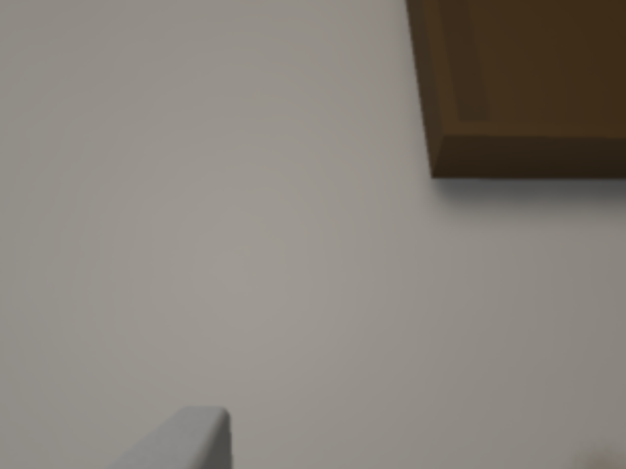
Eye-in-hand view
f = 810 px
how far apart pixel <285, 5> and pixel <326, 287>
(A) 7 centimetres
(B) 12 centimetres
(B)
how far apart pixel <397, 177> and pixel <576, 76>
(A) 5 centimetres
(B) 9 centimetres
(B)
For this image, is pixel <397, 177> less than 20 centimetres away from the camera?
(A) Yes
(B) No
(B)
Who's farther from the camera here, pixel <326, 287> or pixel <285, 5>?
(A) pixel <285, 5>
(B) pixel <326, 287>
(A)
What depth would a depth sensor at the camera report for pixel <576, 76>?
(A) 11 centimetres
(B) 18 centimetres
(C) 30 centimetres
(C)
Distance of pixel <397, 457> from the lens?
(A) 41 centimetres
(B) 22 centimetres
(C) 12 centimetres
(B)
